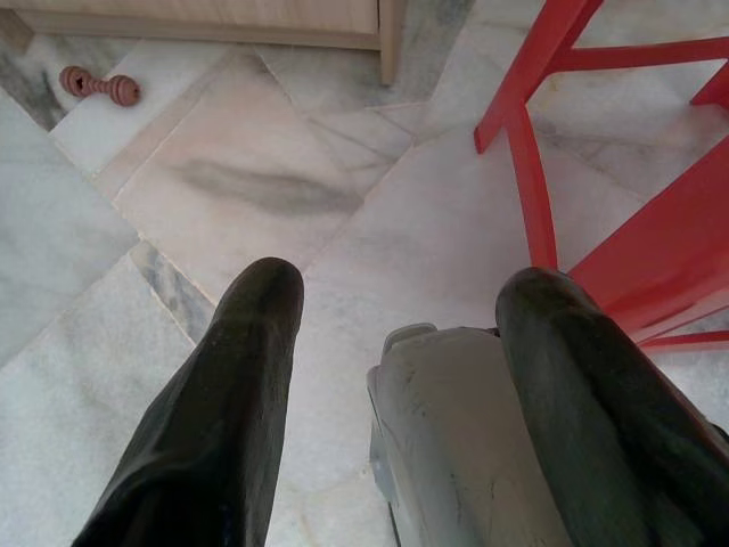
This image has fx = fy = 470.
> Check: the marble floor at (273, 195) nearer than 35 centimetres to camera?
no
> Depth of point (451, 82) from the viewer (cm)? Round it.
64 centimetres
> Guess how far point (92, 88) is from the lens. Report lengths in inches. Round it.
26 inches
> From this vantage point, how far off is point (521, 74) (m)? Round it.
0.47 metres
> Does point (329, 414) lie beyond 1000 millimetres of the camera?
no
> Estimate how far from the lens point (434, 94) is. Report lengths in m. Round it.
0.64 metres
